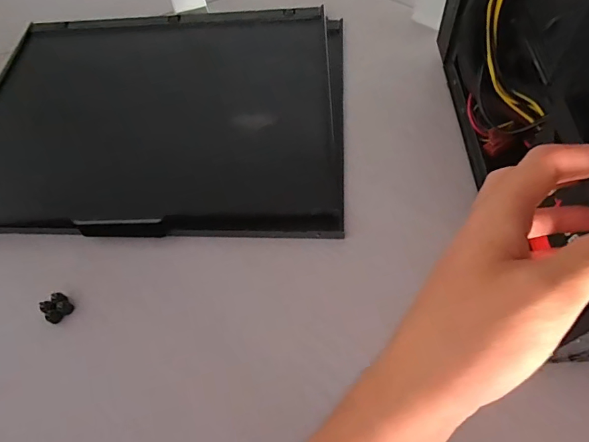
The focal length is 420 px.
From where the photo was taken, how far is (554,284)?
0.15 meters

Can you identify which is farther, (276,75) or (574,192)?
(276,75)

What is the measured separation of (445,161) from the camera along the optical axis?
14.77 inches

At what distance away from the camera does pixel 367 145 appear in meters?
0.40

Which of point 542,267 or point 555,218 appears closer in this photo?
point 542,267

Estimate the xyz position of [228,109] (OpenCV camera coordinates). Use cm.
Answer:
(-6.7, -11.6, 43.0)

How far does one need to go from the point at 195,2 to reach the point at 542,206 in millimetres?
480

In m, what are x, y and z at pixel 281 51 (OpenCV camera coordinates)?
(-0.013, -0.192, 0.467)

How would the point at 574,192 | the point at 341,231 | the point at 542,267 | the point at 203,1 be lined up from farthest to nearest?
1. the point at 203,1
2. the point at 341,231
3. the point at 574,192
4. the point at 542,267

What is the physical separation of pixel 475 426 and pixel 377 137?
0.26m

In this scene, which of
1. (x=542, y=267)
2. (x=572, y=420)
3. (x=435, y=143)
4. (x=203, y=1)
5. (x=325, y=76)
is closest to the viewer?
(x=542, y=267)

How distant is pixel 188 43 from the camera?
1.622 feet

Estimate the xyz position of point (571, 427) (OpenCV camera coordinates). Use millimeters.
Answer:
(178, 132, 266)

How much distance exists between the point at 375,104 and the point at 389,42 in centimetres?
10.0

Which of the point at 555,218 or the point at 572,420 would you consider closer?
the point at 555,218

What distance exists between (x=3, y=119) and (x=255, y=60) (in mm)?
274

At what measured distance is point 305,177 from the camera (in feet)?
1.25

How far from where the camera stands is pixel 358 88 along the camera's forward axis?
44.5 cm

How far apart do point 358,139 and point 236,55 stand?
0.18 metres

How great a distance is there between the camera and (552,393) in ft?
0.90

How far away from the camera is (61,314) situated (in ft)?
1.10

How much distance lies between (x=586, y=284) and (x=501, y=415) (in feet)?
0.55

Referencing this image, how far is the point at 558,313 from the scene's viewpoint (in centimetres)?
14.4
